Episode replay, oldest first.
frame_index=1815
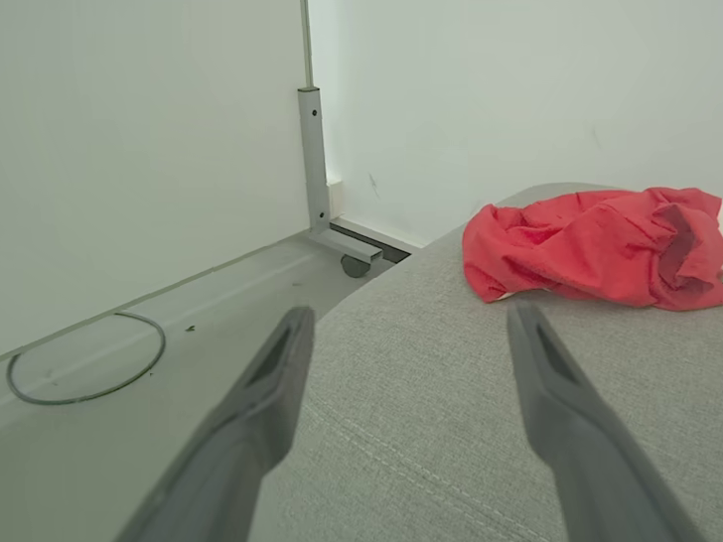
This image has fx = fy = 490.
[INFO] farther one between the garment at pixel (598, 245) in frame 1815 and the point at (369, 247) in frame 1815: the point at (369, 247) in frame 1815
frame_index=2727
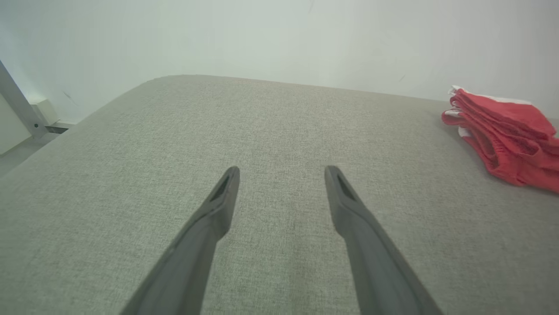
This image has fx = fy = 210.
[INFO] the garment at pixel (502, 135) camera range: 224mm
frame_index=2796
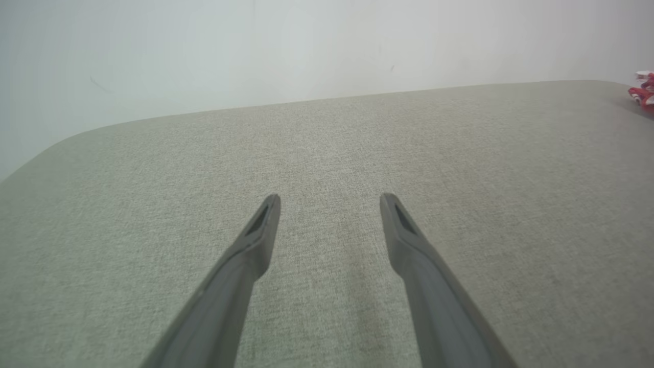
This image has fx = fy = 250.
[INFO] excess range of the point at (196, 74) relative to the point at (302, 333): 346mm
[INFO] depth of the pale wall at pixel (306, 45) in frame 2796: 483mm
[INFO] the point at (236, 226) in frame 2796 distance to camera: 178mm
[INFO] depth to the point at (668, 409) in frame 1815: 255mm
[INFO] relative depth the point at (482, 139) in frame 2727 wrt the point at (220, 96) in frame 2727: -97mm
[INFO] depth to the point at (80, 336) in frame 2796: 129mm
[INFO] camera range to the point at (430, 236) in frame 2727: 173mm
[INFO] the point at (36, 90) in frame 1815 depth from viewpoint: 679mm
